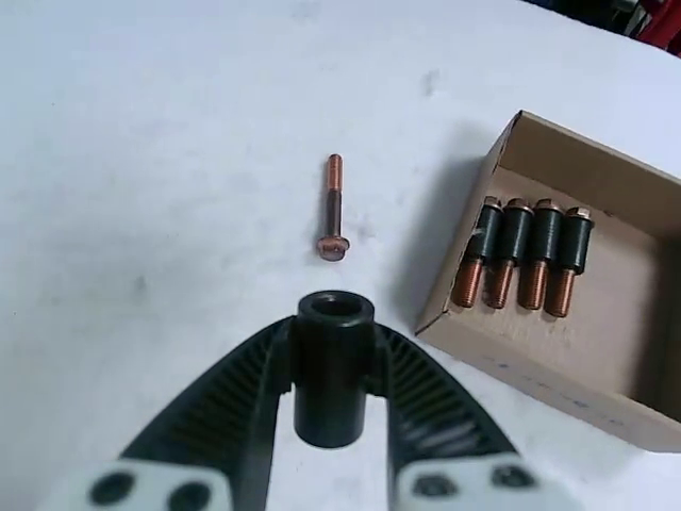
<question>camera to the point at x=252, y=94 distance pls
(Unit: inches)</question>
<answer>approximately 13.0 in</answer>
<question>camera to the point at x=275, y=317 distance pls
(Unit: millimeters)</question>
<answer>approximately 276 mm</answer>
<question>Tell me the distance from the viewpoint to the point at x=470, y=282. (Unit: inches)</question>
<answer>approximately 11.2 in</answer>
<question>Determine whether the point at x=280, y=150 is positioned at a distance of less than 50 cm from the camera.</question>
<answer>yes</answer>
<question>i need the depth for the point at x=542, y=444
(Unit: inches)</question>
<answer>approximately 10.6 in</answer>
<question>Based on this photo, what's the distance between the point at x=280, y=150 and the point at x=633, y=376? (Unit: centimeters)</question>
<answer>approximately 26.1 cm</answer>
